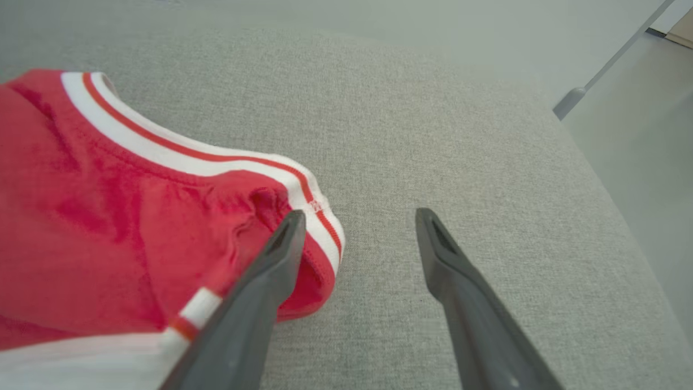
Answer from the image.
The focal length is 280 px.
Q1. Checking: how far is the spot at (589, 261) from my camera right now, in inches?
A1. The z-distance from the camera to the spot at (589, 261) is 7.8 inches.

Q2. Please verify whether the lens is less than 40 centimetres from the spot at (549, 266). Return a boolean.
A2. true

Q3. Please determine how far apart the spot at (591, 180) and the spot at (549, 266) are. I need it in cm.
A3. The 3D distance between the spot at (591, 180) and the spot at (549, 266) comes to 13.9 centimetres.

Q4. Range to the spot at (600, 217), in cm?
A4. The spot at (600, 217) lies at roughly 23.0 centimetres from the camera.

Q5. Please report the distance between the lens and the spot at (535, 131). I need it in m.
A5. The spot at (535, 131) is at a depth of 0.278 metres.

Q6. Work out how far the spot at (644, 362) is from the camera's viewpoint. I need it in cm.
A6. In camera coordinates, the spot at (644, 362) has a depth of 16.5 centimetres.

